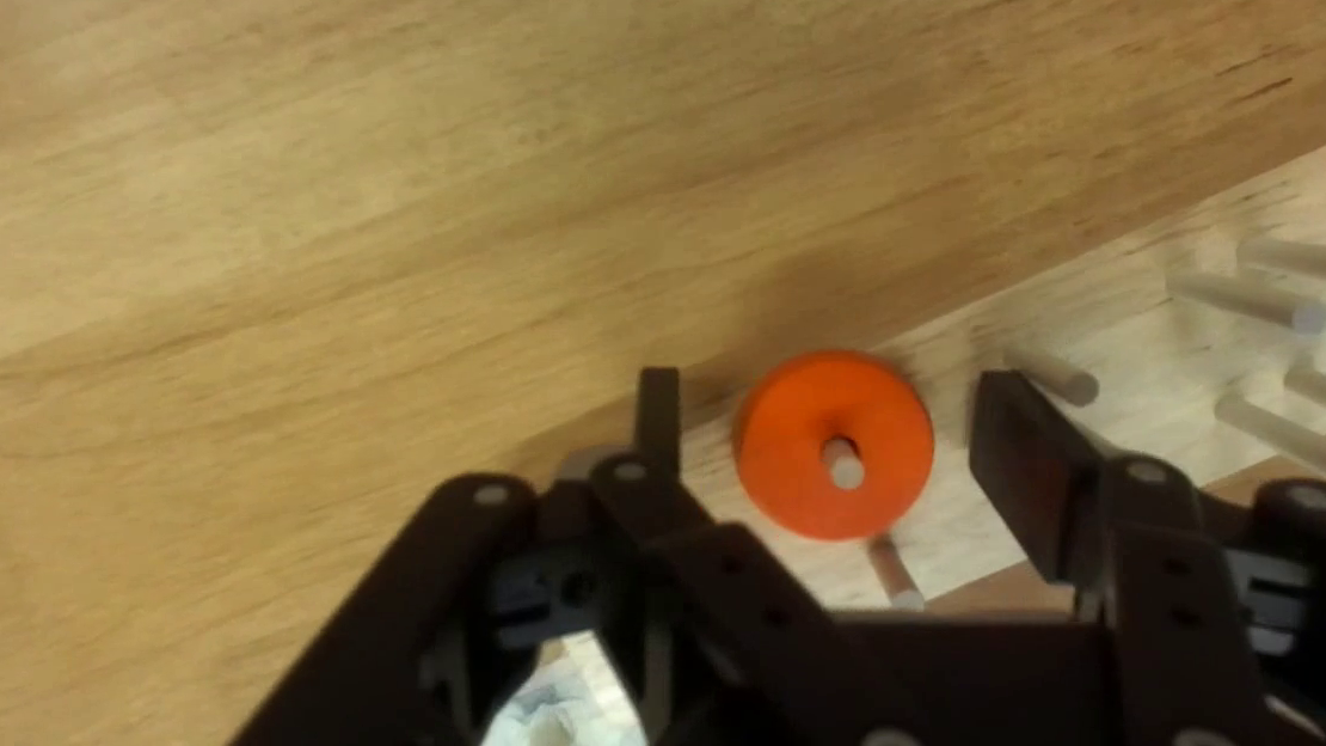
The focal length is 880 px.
Width-wise, the orange disk near (x=784, y=453) comes in at 3.6 cm.
The depth of the orange disk near (x=784, y=453) is 16.2 cm.
The peg near (x=842, y=469) appears at a camera distance of 15.4 cm.
